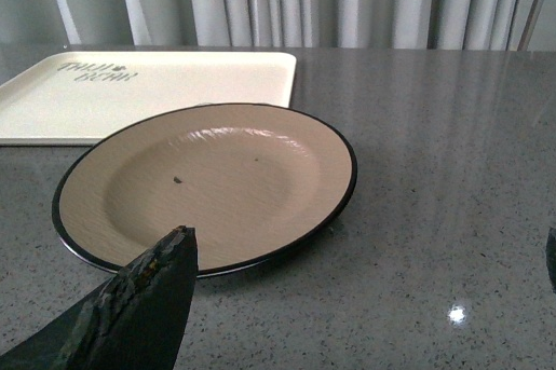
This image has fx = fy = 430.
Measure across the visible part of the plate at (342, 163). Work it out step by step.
Physical span ≈ 21.1 cm
Edge pixels: (53, 219), (355, 163)
Span in the image = √((355 − 53)² + (219 − 163)²) = 307 px
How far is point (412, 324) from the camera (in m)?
0.267
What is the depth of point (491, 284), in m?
0.296
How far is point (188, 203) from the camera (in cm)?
34.5
